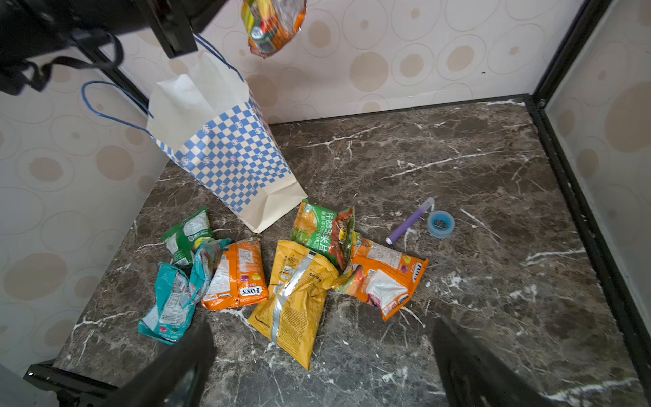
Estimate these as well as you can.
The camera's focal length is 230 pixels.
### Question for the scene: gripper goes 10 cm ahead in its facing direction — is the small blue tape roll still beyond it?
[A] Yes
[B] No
A

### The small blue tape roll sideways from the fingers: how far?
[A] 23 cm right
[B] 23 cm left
A

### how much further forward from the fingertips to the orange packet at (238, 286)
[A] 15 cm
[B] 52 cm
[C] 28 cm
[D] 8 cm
C

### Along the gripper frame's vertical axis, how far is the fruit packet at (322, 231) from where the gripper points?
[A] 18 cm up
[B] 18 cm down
B

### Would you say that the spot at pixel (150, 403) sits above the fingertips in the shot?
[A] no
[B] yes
A

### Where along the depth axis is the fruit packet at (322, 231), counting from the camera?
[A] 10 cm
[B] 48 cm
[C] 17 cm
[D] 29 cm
B

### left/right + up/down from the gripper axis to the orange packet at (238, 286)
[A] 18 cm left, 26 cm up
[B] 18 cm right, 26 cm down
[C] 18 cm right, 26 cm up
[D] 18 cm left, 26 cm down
D

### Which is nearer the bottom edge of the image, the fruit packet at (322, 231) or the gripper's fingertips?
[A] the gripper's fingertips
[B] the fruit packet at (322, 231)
A

